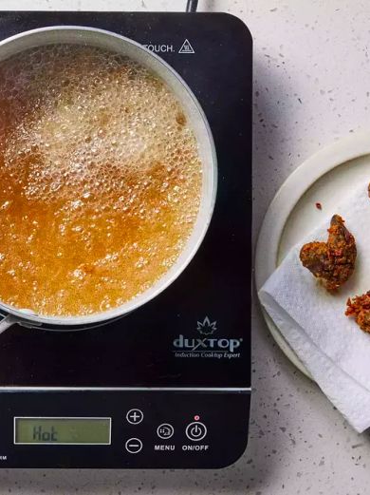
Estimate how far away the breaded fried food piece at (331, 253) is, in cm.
79.0
